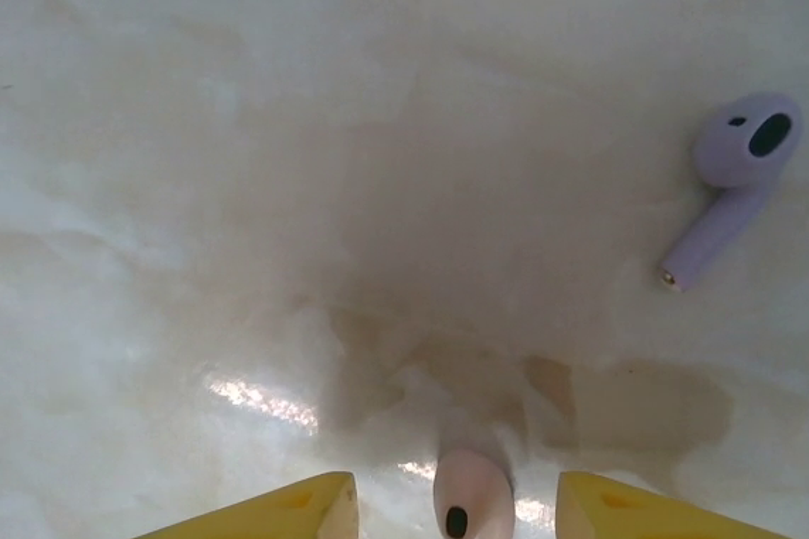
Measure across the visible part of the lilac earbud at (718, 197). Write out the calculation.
Physical size: about 3.3 cm
Opposite edges: (673, 288), (771, 92)
Apparent size = sqrt((771 - 673)^2 + (288 - 92)^2) = 219 px
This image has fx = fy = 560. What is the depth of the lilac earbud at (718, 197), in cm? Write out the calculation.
Depth = focal length * physical size / apparent size = 560 * 3.3 / 219 = 8.4 cm
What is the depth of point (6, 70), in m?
0.096
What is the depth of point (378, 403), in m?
0.105
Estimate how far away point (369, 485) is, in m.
0.109
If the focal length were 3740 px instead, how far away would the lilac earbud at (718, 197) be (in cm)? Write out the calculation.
Depth = focal length * physical size / apparent size = 3740 * 3.3 / 219 = 56.4 cm
